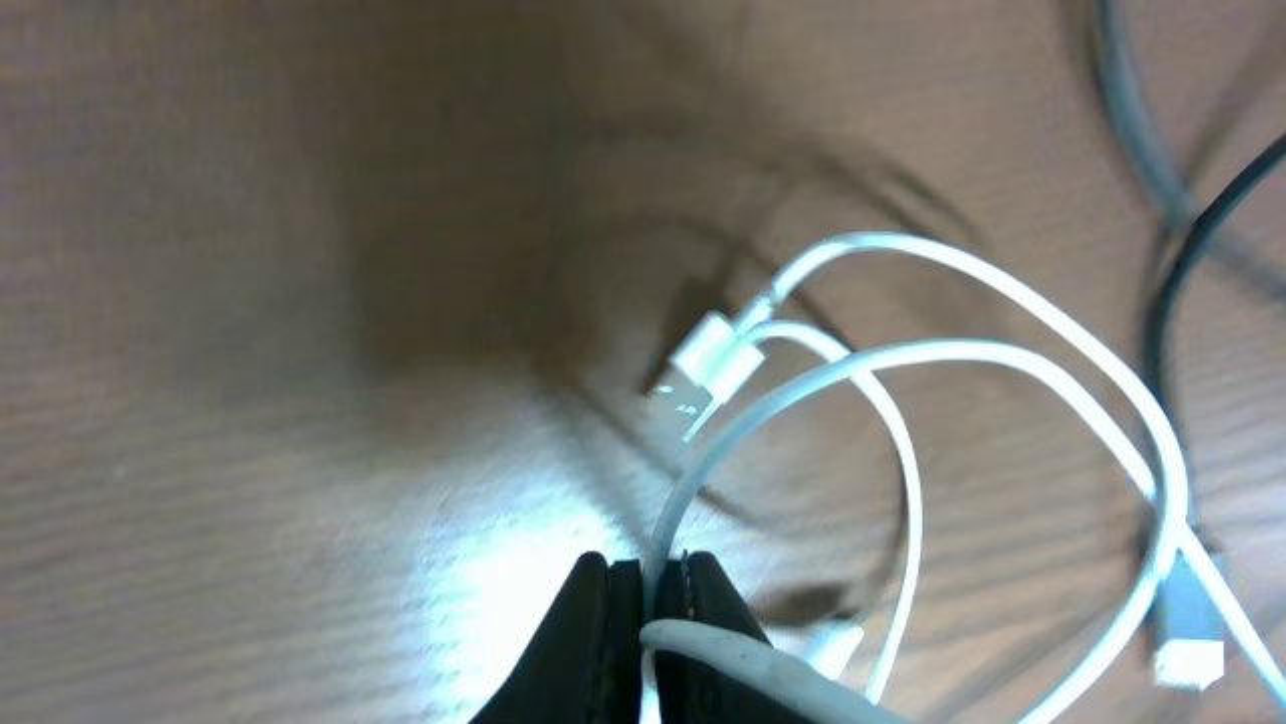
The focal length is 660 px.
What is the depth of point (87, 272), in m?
0.119
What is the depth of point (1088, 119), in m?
0.153
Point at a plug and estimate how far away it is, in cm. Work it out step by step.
Location: (716, 360)
Edge pixels: (661, 417), (737, 336)
Size in pixels = √((737 - 661)² + (417 - 336)²) = 111 px
Actual size ≈ 2.4 cm
Depth = focal length · actual size / size in pixels = 660 · 2.4 / 111 = 14.3 cm
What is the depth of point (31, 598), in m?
0.124
